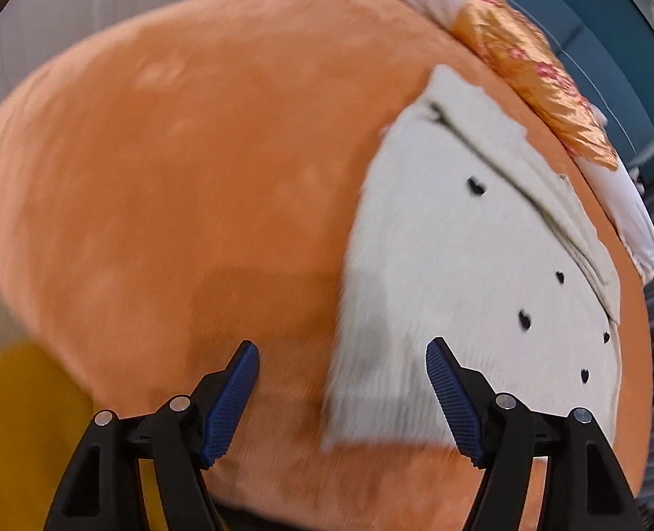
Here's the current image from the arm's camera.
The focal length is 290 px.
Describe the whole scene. A cream knitted item dotted with small black hearts lies on a plush orange surface. Shiny gold fabric with pink flowers is at the top right, and something mustard yellow is at the lower left. Two black gripper fingers with ridged blue pads reach in from the bottom.
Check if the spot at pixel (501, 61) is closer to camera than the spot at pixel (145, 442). no
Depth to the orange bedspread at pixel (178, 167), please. The range from the camera to the orange bedspread at pixel (178, 167) is 13.7 cm.
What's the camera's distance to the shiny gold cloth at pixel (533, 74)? The distance between the lens and the shiny gold cloth at pixel (533, 74) is 56.0 cm.
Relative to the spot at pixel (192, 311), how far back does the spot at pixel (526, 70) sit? The spot at pixel (526, 70) is more remote from the camera than the spot at pixel (192, 311) by 45.0 cm.
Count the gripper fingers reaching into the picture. There are two gripper fingers.
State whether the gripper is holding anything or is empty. The gripper is open and empty.
